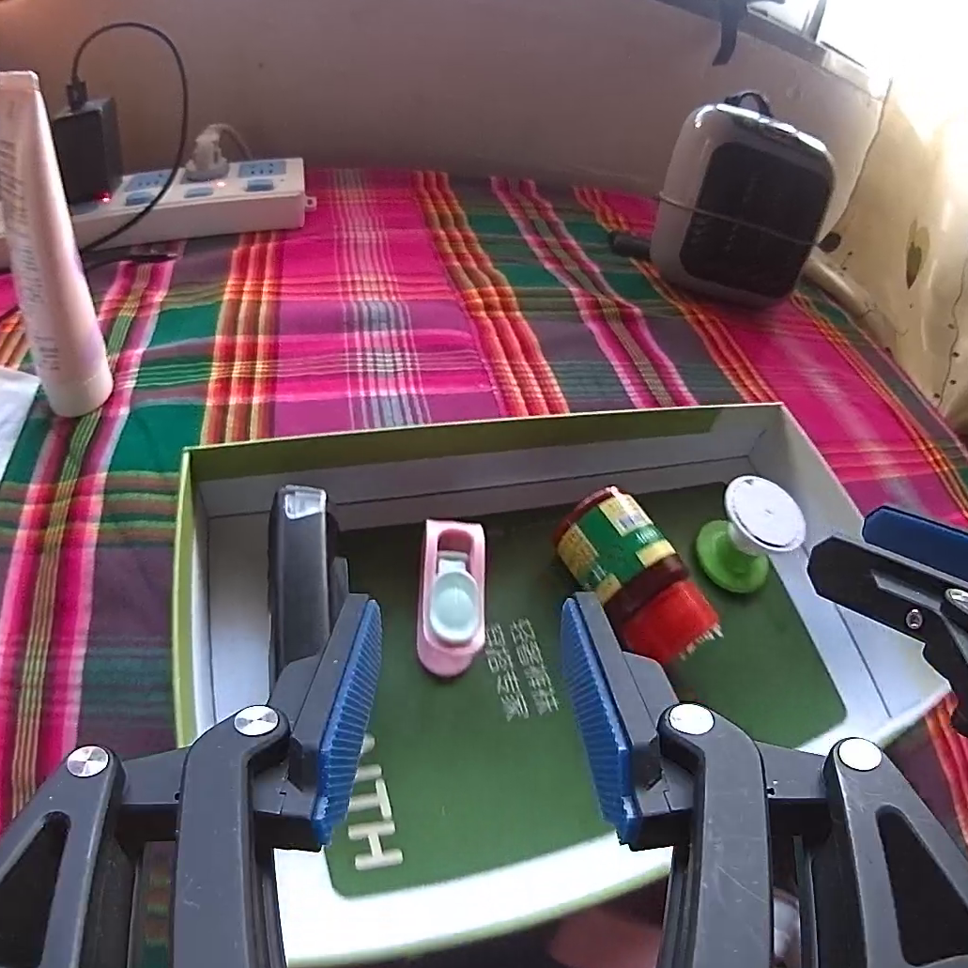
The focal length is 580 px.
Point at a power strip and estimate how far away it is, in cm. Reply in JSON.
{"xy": [262, 196], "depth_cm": 32.0}
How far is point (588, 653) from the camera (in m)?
0.098
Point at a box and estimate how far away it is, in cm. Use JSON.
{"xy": [470, 832], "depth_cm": 13.4}
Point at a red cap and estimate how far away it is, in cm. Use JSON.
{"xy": [680, 616], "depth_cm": 16.3}
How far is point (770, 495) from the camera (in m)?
0.194
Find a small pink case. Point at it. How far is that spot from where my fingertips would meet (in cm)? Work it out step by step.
Where the fingertips would meet: at (465, 611), depth ≈ 13.1 cm
Small pink case: at (450, 607), depth ≈ 15.7 cm
Forward = object depth − fingertip depth = 15.7 − 13.1 = 2.6 cm
Right of the fingertips ≈ -0.4 cm
Down from the fingertips ≈ 0.6 cm
Straight-line distance = √(forward² + right² + down²) = √(2.6² + (-0.4)² + 0.6²) = 2.7 cm
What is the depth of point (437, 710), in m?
0.158
